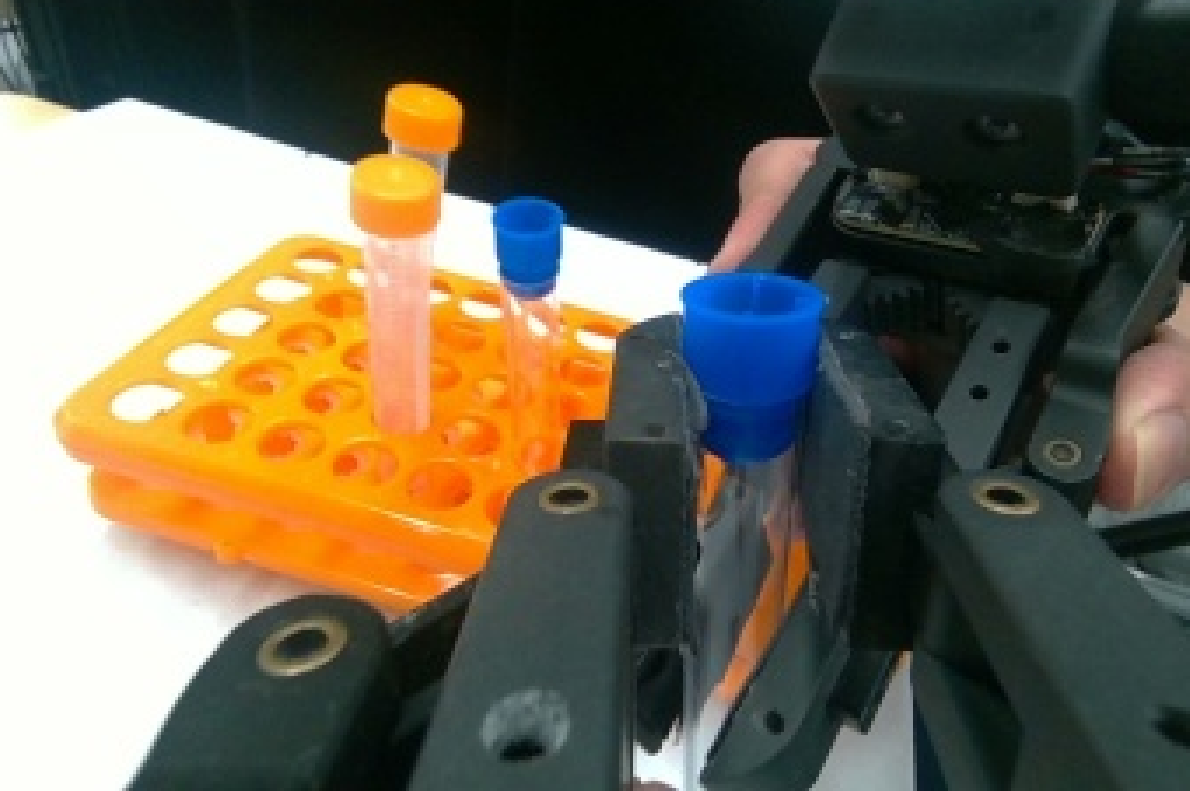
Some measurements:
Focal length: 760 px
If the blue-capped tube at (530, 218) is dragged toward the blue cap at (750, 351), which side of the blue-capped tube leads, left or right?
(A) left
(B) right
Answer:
B
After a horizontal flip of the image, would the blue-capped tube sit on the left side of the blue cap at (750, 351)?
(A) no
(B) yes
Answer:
A
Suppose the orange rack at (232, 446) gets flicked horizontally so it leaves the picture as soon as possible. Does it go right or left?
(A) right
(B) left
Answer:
B
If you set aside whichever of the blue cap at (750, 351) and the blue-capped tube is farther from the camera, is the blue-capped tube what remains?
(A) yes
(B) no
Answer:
B
